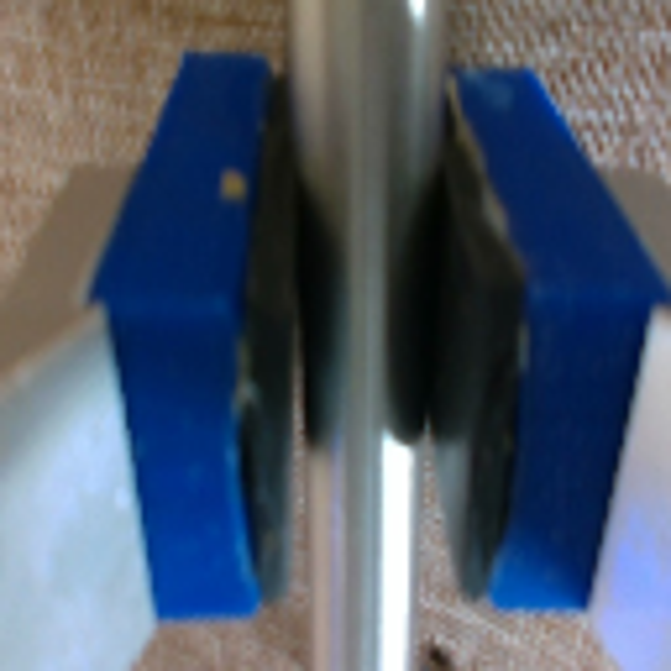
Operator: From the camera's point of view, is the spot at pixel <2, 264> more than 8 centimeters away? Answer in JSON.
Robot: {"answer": true}
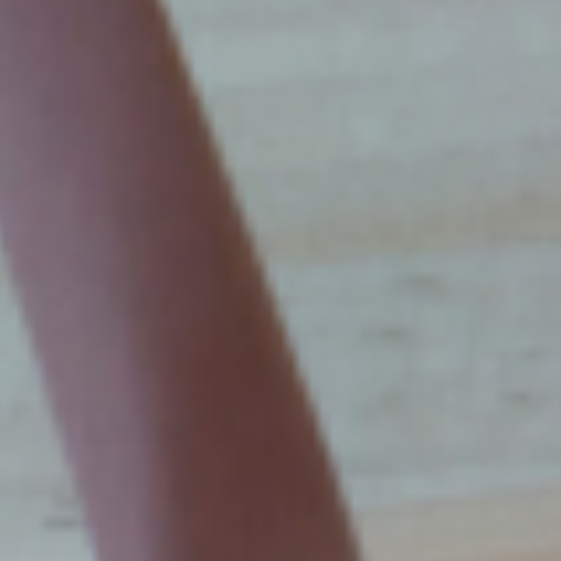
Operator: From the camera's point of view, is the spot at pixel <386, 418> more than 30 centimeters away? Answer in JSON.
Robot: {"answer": false}
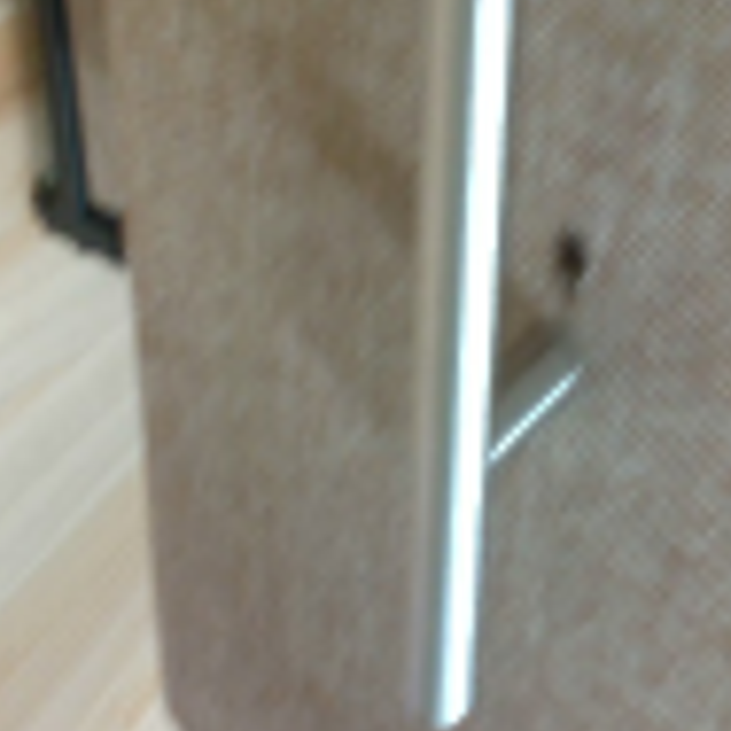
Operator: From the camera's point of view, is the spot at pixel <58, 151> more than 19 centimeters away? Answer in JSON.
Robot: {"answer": true}
